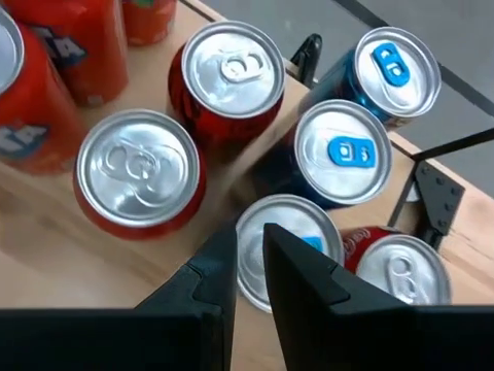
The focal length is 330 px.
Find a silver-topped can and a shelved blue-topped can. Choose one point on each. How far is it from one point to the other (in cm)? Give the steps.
Silver-topped can: pixel (139, 173), depth ~ 14.8 cm
Shelved blue-topped can: pixel (384, 76), depth ~ 17.0 cm
Offset across the image ~ 13.0 cm
Depth offset = 17.0 - 14.8 = 2.2 cm
Straight-line distance = sqrt(offset across the image**2 + depth offset**2) = sqrt(13.0**2 + 2.2**2) = 13.2 cm
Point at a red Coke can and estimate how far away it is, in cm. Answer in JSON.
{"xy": [393, 259], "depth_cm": 16.5}
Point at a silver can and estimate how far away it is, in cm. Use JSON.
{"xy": [287, 210], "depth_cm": 14.8}
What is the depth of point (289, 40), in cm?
130.3
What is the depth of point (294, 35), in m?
1.312
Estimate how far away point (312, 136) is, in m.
0.158
